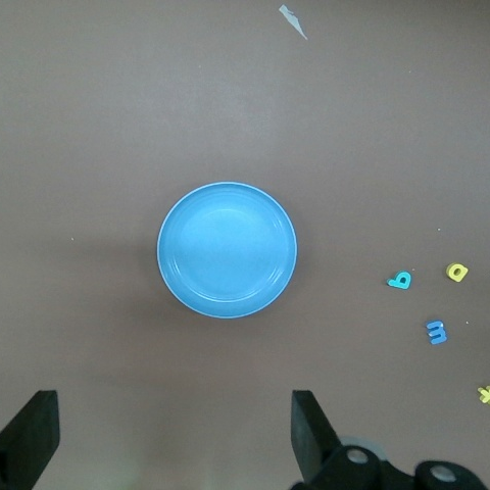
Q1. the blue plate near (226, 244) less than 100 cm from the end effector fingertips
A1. yes

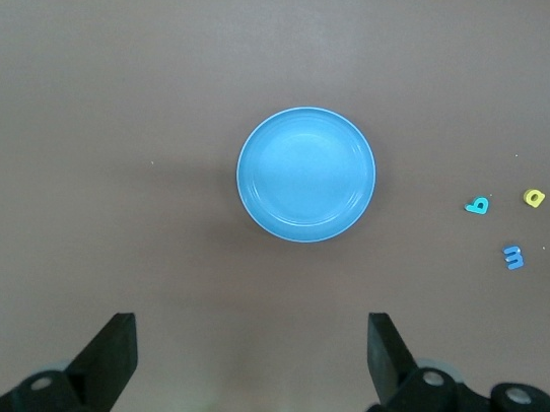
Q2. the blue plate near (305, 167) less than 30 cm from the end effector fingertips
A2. no

